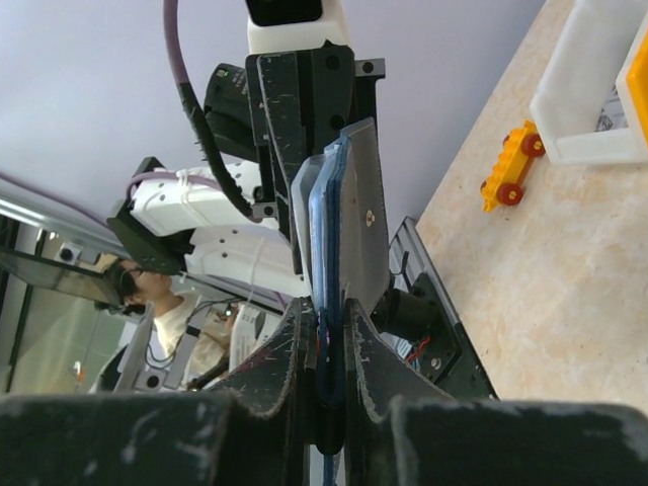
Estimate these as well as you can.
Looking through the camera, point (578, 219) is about 16.2in away.
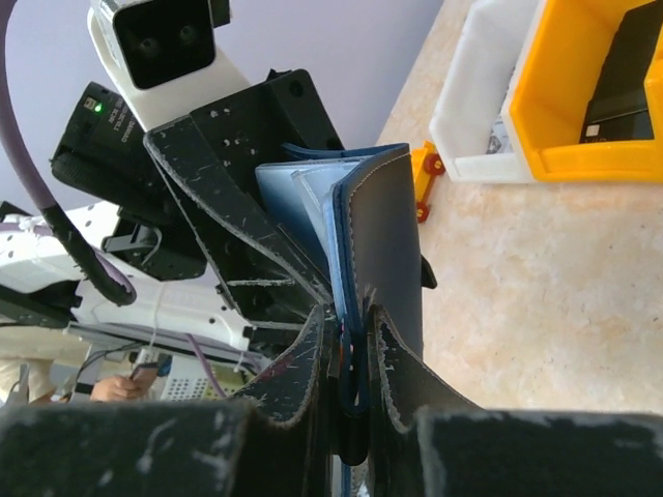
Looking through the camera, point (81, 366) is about 33.1in away.
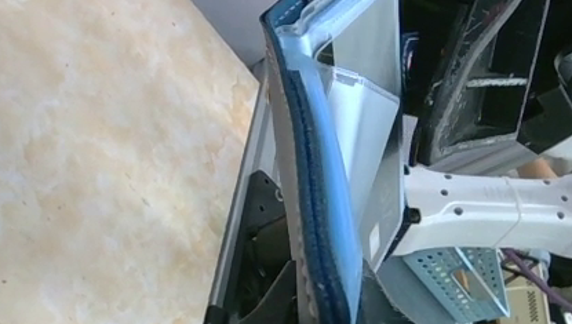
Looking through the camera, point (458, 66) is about 7.5in away.
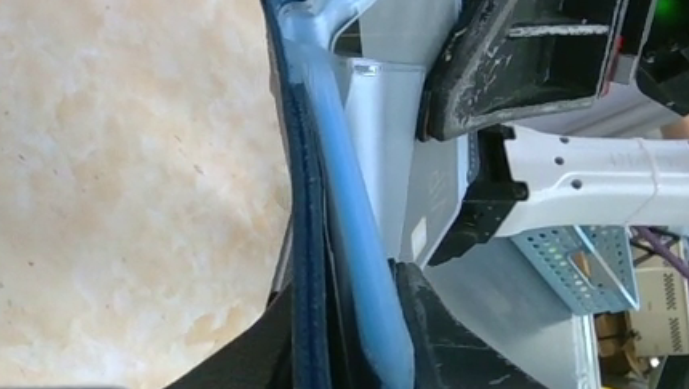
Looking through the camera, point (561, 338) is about 34.3in away.
